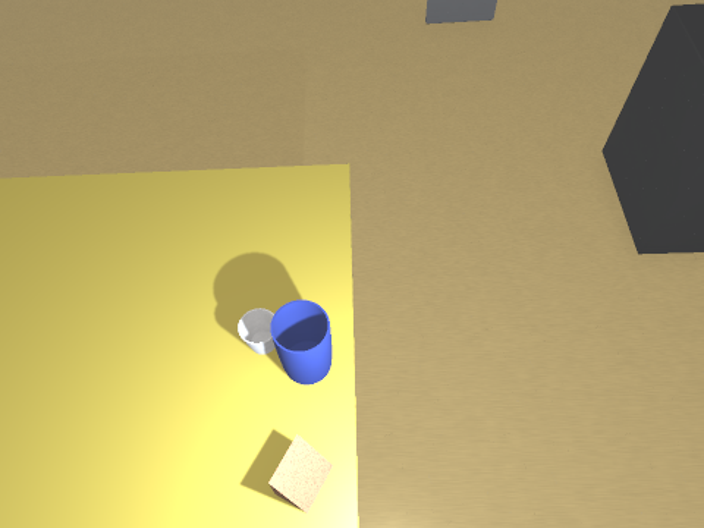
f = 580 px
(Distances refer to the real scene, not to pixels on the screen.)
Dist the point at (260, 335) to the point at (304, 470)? 31.4cm
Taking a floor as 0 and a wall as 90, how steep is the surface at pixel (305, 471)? 51°
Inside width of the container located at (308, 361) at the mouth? 10.3cm
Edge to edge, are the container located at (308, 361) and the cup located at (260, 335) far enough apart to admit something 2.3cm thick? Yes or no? no
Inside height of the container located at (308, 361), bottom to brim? 16.1cm
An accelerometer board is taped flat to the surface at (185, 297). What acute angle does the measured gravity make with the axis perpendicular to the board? 0°
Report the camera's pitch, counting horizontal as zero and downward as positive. 57°
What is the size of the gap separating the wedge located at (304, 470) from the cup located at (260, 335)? 20.1cm
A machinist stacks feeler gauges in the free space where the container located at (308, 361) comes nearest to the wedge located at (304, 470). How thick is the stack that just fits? 12.2cm
